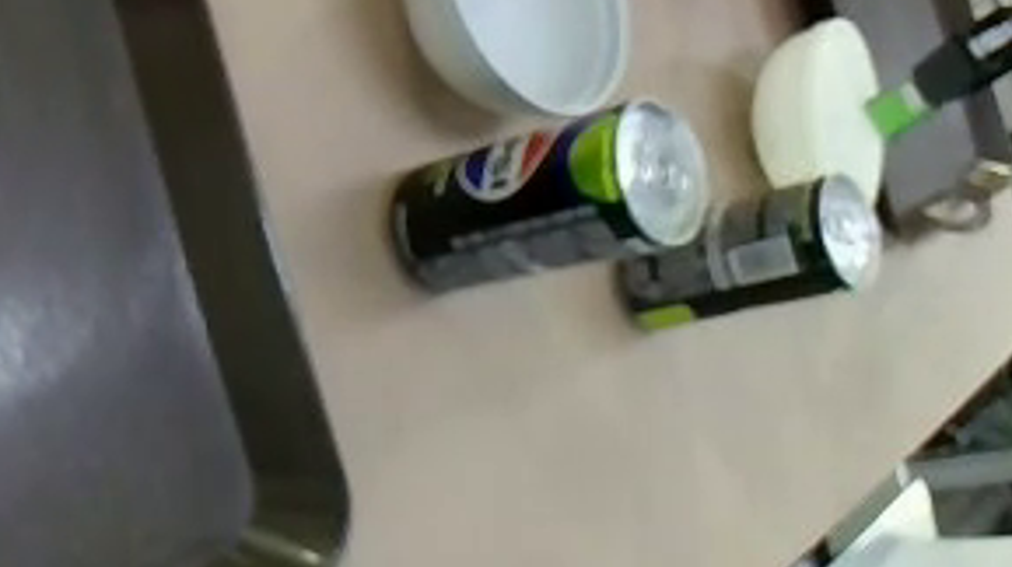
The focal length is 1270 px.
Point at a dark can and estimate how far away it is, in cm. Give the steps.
Pixel: (611, 183)
Opposite edges: (533, 135), (565, 264)
Apparent size = √((565 - 533)² + (264 - 135)²) = 133 px
Physical size ≈ 5.0 cm
Distance from the camera = focal length · physical size / apparent size = 1270 · 5.0 / 133 = 47.7 cm
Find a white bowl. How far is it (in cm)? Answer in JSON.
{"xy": [516, 15], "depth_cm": 56.9}
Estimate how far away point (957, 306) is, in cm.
104.9
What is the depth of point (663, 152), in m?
0.442
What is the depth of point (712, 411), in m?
0.717
